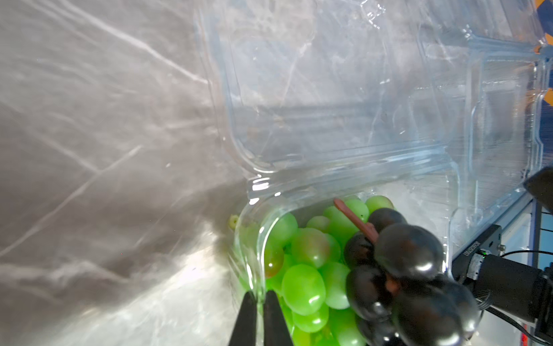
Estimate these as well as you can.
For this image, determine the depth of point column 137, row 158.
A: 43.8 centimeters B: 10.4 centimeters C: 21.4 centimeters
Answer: B
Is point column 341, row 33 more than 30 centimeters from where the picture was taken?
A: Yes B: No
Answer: B
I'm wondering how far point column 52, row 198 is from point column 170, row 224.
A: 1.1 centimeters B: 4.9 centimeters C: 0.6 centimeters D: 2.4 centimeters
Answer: B
